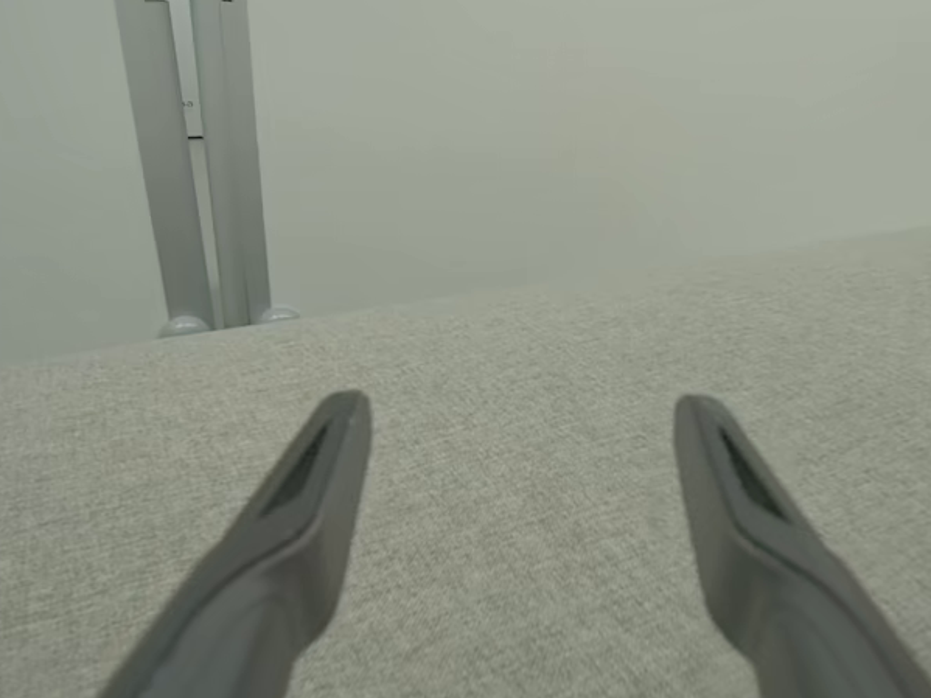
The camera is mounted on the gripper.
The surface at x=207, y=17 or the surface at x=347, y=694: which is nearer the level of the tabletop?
the surface at x=347, y=694
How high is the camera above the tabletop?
0.123 metres
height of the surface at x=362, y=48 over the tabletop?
0.068 metres
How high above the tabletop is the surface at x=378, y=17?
0.090 metres
